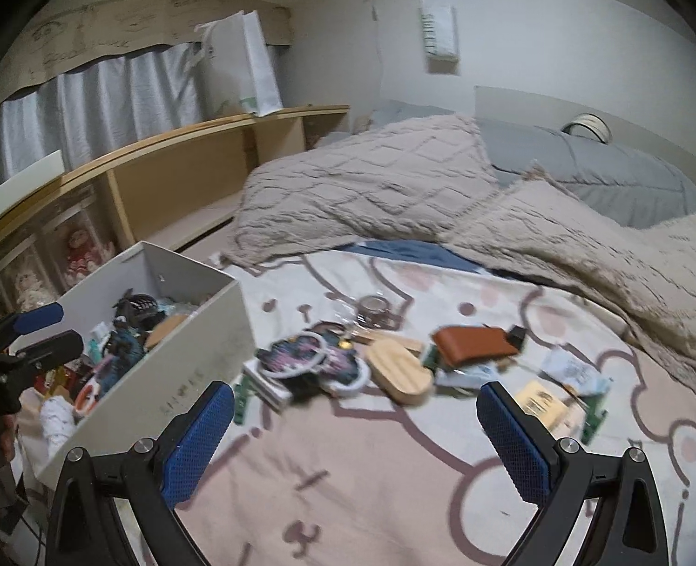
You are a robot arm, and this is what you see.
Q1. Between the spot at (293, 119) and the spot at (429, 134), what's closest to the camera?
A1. spot at (429, 134)

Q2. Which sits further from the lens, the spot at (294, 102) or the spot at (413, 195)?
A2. spot at (294, 102)

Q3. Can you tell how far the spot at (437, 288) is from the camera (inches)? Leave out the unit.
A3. 16.6

